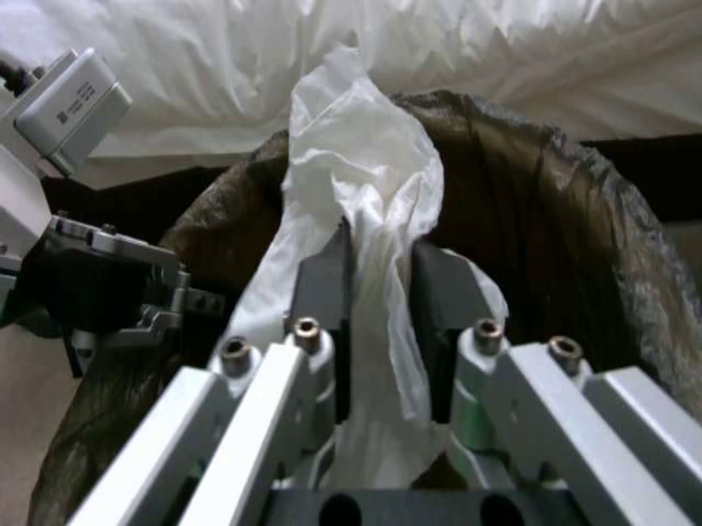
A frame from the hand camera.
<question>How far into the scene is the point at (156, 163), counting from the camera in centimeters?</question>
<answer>approximately 52.9 cm</answer>
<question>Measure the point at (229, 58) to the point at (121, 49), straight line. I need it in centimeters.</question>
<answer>approximately 13.8 cm</answer>
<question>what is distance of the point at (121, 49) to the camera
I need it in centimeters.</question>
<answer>approximately 47.2 cm</answer>
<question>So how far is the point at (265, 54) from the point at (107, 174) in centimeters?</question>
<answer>approximately 27.1 cm</answer>
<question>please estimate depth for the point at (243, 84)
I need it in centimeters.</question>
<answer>approximately 50.8 cm</answer>
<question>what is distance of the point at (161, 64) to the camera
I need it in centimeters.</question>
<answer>approximately 48.5 cm</answer>
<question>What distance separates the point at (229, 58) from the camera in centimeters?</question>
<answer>approximately 50.0 cm</answer>
